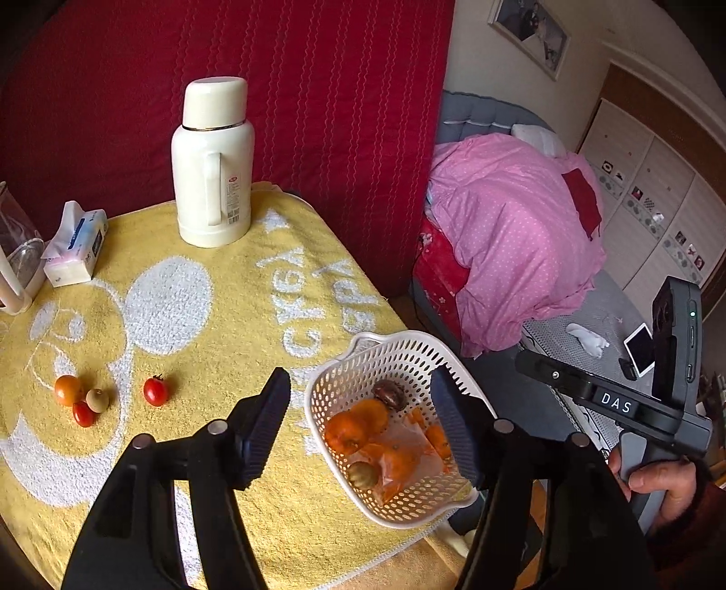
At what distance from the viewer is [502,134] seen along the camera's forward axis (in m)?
1.227

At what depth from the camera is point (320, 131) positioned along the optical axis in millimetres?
812

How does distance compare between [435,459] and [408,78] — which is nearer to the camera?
[435,459]

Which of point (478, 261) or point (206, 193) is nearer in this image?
point (206, 193)

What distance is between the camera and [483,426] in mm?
80

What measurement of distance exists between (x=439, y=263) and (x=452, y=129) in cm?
75.8

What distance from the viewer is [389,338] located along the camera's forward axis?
27.4 cm

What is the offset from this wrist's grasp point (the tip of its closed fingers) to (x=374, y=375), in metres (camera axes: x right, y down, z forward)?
(0.015, 0.045, 0.160)

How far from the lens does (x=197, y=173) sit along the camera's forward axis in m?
0.287

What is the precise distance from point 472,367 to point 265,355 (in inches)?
44.51

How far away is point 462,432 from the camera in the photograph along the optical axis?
0.082 m

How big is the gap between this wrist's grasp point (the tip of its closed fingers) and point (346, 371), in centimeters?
13.3

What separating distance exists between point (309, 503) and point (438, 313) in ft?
3.788

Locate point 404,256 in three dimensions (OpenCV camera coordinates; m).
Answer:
(0.208, -0.207, 1.306)

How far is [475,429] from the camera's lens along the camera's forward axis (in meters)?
0.079

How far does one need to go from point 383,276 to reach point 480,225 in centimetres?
51.1

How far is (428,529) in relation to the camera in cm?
20.9

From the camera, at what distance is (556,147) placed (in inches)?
57.31

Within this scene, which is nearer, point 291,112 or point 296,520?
point 296,520

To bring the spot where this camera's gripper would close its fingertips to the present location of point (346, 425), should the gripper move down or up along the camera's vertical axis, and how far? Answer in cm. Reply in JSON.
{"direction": "down", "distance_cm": 7.2}

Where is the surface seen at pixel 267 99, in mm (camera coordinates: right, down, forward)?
(-289, -622, 669)

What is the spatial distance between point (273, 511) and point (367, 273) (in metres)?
1.111

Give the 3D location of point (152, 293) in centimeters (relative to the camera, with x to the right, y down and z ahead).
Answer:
(-27.7, -0.8, 29.9)

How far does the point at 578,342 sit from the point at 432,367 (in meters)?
1.123

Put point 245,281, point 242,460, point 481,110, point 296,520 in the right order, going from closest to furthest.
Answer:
point 242,460 → point 296,520 → point 245,281 → point 481,110

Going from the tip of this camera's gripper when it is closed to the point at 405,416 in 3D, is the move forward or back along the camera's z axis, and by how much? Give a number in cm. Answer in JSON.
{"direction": "forward", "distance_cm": 13.4}

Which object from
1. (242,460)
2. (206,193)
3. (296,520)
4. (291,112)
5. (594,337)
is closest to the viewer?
(242,460)
